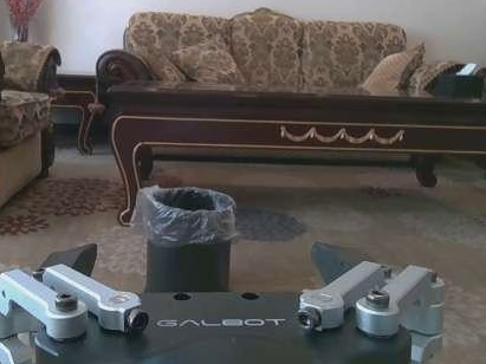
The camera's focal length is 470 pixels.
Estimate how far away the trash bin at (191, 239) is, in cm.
116.9
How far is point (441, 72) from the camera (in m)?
2.755
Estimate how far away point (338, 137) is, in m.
1.702
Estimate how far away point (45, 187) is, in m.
2.198
